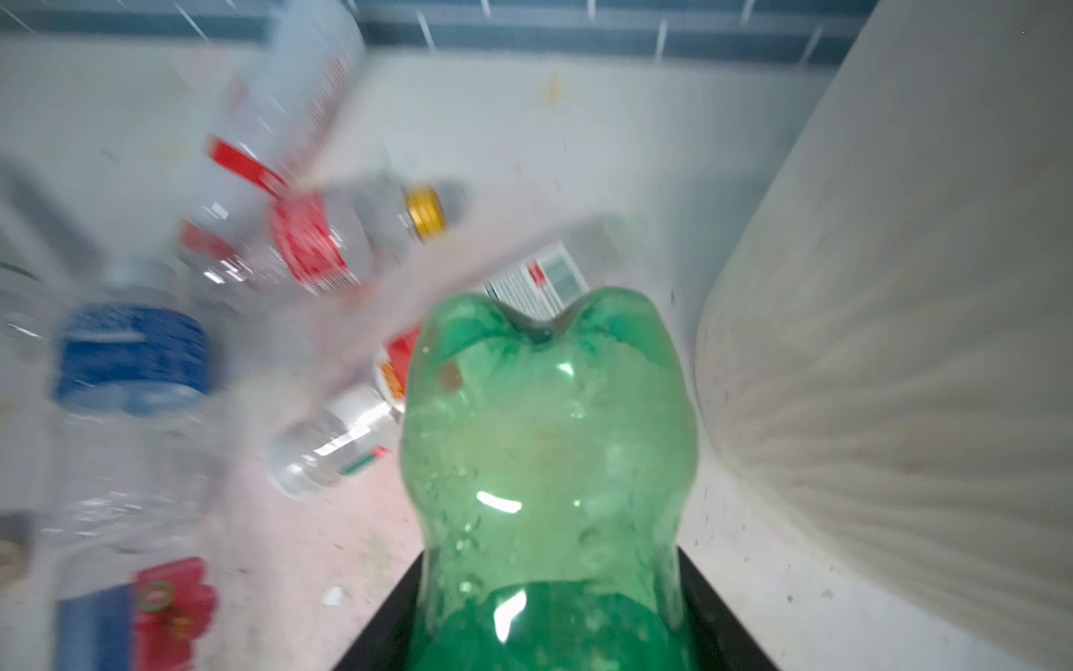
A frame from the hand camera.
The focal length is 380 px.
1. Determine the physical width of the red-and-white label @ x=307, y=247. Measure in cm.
3.2 centimetres
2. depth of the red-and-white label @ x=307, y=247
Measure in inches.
About 8.9 inches.
